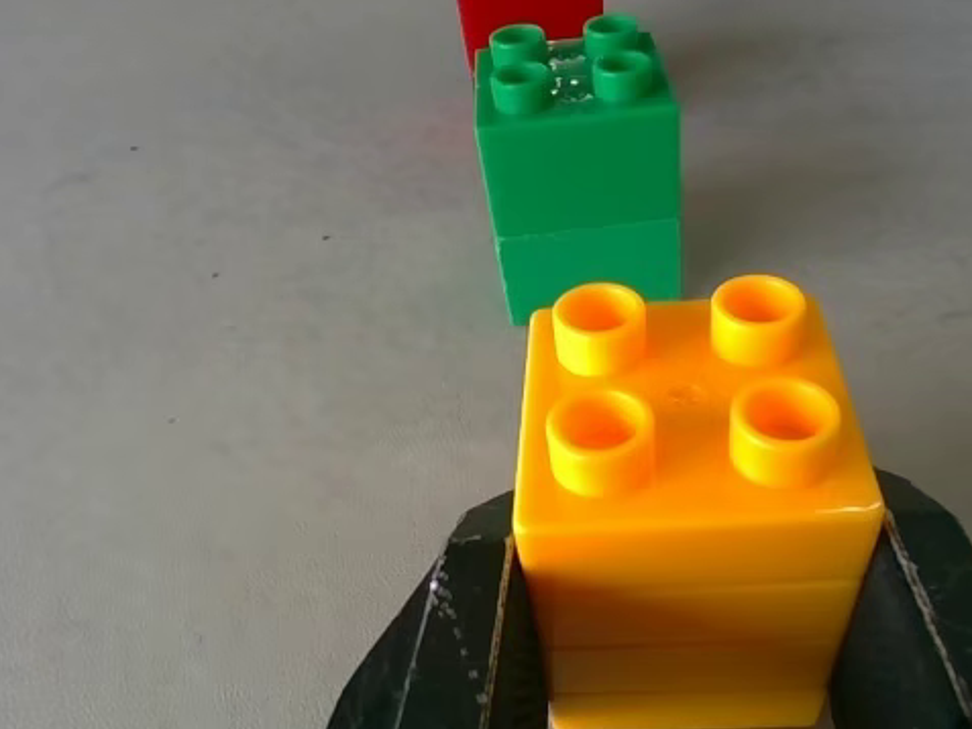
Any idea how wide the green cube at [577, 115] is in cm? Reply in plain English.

To grasp the green cube at [577, 115], the gripper must open about 3.0 cm.

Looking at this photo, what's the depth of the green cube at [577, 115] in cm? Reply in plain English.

The green cube at [577, 115] lies at roughly 11.9 cm from the camera.

